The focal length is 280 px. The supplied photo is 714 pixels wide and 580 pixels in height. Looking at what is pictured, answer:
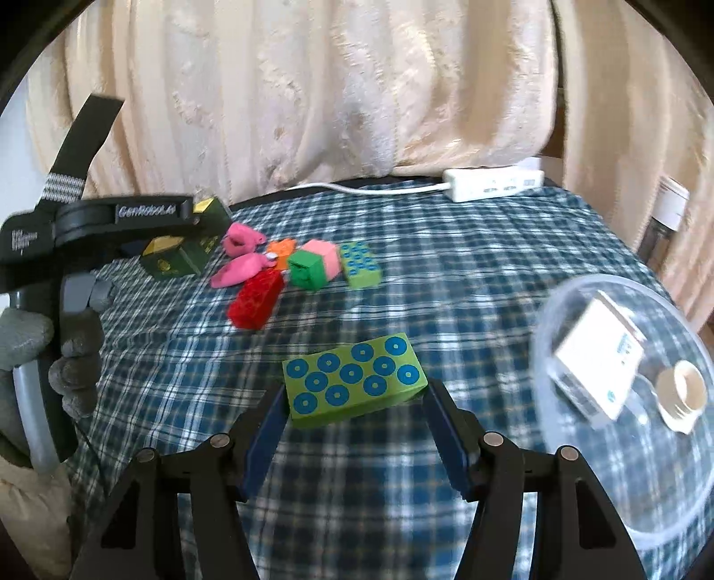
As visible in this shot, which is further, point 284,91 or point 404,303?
point 284,91

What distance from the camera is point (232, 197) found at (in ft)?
1.564

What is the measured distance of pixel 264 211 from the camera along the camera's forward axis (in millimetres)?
423

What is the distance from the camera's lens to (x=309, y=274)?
24.0cm

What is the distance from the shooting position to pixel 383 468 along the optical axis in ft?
0.454

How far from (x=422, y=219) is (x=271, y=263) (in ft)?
0.628

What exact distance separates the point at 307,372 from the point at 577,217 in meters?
0.432

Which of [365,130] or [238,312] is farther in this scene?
[365,130]

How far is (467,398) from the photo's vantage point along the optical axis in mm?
160

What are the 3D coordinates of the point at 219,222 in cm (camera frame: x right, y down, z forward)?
(-10.9, -7.2, 18.8)

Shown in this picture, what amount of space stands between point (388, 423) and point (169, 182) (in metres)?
0.589

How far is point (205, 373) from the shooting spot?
0.662 feet

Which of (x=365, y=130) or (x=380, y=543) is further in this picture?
(x=365, y=130)

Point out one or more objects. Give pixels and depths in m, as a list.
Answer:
- green dotted brick (355, 382): 0.112 m
- table (469, 250): 0.268 m

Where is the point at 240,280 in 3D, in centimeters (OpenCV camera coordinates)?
(-11.2, -3.2, 24.4)

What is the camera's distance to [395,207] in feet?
1.178

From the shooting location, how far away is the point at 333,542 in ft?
0.359

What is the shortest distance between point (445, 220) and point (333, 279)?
0.166m
